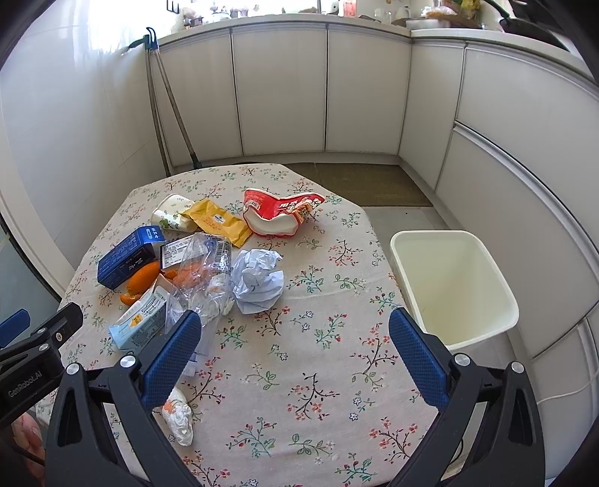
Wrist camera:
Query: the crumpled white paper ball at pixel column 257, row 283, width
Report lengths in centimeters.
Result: 6.7 cm
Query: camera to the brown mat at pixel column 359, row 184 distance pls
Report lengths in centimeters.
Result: 101.2 cm
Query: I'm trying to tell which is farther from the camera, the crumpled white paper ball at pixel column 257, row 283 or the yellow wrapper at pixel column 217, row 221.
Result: the yellow wrapper
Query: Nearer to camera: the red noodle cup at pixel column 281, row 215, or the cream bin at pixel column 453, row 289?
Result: the red noodle cup
